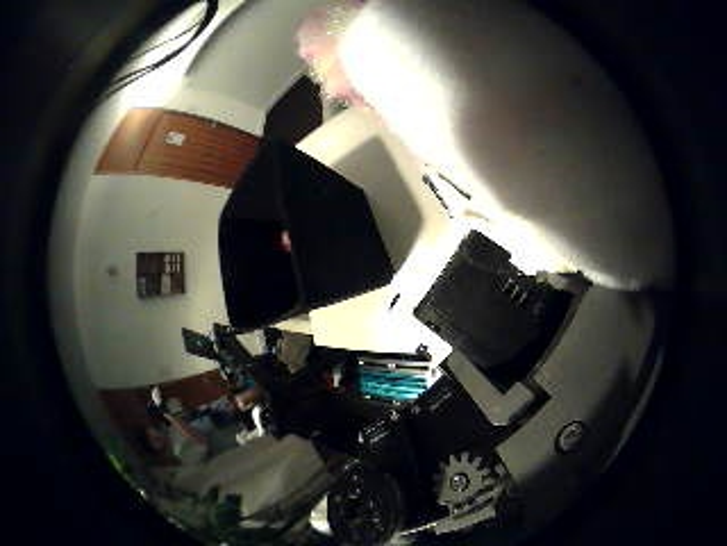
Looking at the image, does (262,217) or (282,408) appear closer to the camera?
(262,217)

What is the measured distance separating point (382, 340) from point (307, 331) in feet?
1.86

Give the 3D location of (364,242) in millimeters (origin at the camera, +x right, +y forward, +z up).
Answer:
(9, 339, 54)

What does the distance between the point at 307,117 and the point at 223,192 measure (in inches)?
66.67

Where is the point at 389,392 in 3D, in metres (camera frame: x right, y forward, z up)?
(0.093, 0.463, -0.388)

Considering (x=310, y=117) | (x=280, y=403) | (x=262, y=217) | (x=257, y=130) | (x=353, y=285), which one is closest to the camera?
(x=353, y=285)

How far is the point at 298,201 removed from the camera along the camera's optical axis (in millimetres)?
217

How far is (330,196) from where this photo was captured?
0.29m

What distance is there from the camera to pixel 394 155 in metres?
0.40

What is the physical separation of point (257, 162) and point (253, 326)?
11.48 inches

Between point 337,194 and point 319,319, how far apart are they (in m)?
0.40

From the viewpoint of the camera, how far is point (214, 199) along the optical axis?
1.96 metres

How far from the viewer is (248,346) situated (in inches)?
86.52

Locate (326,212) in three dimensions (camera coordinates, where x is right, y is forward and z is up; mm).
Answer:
(-54, 263, 90)

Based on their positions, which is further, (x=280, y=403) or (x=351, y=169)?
(x=280, y=403)

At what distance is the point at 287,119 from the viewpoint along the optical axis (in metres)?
2.11

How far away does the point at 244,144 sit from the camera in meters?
2.22

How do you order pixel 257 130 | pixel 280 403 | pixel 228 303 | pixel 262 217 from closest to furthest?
pixel 228 303 → pixel 262 217 → pixel 280 403 → pixel 257 130

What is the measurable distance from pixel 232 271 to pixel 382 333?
1.310 ft

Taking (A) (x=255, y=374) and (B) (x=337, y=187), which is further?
(A) (x=255, y=374)

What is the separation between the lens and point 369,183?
0.44 m

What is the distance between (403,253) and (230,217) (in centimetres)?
44.9

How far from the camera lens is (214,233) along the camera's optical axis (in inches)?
77.24
